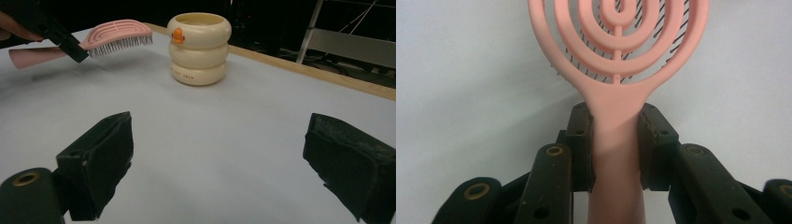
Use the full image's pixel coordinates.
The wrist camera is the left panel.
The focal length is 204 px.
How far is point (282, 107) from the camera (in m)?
0.304
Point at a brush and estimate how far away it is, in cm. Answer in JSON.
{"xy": [119, 35], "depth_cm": 34.5}
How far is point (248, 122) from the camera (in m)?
0.276
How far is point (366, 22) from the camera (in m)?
1.435
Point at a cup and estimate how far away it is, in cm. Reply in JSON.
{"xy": [198, 47], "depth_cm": 29.8}
